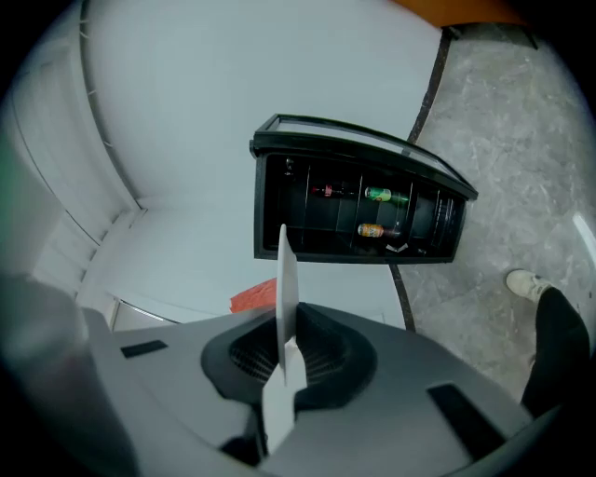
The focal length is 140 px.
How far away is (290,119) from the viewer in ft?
1.733

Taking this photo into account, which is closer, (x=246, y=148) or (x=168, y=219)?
(x=246, y=148)

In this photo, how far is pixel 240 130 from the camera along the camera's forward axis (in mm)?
723

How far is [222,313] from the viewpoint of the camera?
0.723m

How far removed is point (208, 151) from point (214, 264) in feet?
2.594

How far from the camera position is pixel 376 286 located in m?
0.912

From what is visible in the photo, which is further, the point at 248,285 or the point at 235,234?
the point at 235,234

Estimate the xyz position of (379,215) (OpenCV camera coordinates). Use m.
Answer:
(0.440, -0.108, 0.691)

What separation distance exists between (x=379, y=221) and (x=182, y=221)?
1522mm

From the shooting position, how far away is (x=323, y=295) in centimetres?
84.9

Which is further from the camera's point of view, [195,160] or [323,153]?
[195,160]

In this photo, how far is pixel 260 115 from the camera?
0.661 meters

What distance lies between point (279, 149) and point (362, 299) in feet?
3.164

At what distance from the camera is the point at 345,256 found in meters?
0.495

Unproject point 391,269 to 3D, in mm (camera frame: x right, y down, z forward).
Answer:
(758, 274, 998)

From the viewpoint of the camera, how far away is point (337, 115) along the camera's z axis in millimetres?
677

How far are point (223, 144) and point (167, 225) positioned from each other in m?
0.898

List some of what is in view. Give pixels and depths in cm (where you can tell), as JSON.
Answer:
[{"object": "green can", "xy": [379, 195], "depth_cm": 57.6}, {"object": "orange can", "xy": [372, 230], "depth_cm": 63.0}, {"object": "white plate", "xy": [287, 271]}]
